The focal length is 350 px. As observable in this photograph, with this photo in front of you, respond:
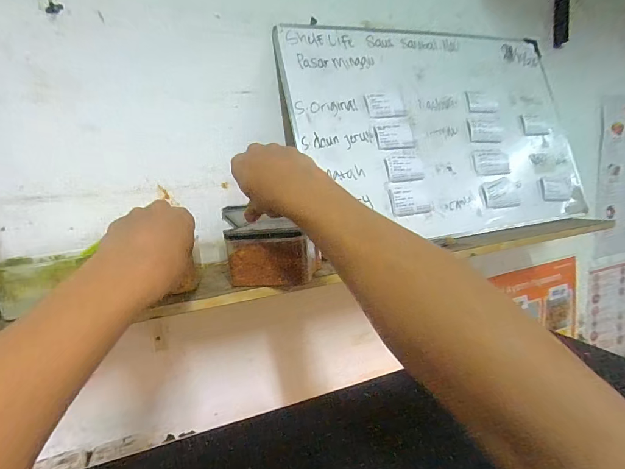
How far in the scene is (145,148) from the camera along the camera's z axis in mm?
525

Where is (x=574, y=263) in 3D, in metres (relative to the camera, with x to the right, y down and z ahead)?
(0.646, 0.073, 0.878)

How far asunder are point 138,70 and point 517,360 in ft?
1.897

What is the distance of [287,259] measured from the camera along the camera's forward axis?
39.5cm

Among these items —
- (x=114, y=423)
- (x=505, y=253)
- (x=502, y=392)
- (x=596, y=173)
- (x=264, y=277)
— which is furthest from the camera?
(x=596, y=173)

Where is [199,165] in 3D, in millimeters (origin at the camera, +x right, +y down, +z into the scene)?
(-181, -110, 555)

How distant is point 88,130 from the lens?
0.493 m

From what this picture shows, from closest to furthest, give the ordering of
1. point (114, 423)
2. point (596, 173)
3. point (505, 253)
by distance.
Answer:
point (114, 423), point (505, 253), point (596, 173)

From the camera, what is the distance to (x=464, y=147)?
2.097ft

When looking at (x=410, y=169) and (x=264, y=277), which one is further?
(x=410, y=169)

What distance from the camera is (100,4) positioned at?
481mm

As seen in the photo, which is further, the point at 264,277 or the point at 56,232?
the point at 56,232

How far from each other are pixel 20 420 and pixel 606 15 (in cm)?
127.7

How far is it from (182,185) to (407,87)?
1.394ft

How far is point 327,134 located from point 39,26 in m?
0.415

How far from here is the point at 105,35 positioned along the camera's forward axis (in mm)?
489

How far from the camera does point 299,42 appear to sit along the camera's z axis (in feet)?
1.903

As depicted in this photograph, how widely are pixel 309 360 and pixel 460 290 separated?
1.685ft

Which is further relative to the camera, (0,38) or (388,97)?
(388,97)

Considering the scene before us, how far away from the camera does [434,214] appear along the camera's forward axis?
58.9cm

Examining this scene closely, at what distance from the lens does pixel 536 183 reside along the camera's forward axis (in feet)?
2.241

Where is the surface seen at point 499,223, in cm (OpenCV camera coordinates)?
(33.6, -1.9, 64.0)

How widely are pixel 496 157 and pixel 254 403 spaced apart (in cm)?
62.9
